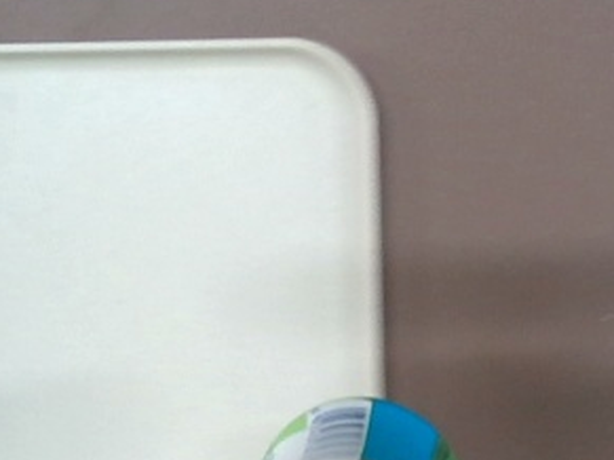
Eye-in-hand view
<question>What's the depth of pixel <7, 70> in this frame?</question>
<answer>Roughly 34.9 cm.</answer>
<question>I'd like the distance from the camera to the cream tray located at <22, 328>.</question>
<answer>Maybe 36.2 cm.</answer>
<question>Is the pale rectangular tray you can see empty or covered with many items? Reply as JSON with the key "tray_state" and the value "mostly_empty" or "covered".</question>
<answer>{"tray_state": "mostly_empty"}</answer>
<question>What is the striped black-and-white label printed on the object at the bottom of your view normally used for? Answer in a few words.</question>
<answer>Scanning to identify a product</answer>
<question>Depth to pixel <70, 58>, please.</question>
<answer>Roughly 34.7 cm.</answer>
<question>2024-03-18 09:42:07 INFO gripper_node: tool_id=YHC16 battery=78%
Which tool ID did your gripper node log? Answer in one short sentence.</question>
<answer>The logged tool ID is YHC16.</answer>
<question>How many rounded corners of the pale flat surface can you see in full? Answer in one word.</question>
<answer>One</answer>
